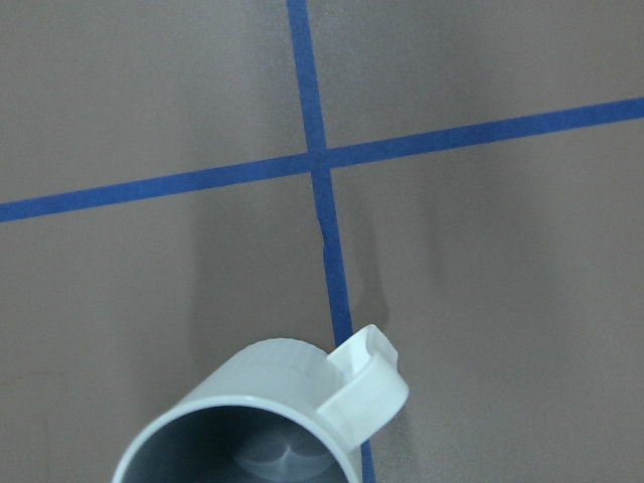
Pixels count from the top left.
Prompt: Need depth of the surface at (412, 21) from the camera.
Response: ~234 mm

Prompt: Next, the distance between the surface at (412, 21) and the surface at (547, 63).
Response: ~70 mm

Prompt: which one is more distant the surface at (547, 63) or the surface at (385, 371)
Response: the surface at (547, 63)

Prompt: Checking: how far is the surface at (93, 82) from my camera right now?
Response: ~248 mm

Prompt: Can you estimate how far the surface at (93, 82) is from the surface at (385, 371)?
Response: ~213 mm

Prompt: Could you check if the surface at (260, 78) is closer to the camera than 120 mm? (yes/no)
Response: no

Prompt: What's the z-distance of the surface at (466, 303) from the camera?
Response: ~234 mm

